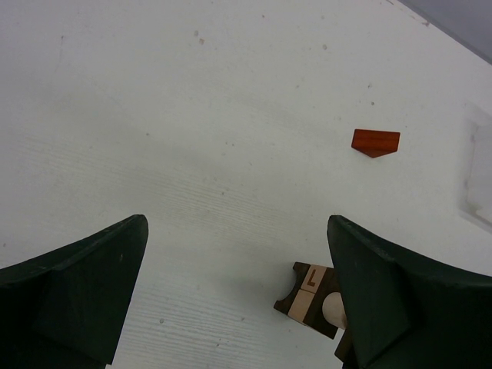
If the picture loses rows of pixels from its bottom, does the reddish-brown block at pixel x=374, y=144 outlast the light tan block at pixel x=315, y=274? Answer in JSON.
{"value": "yes"}
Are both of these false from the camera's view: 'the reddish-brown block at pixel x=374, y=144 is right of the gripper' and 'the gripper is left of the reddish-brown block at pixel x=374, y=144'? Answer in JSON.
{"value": "no"}
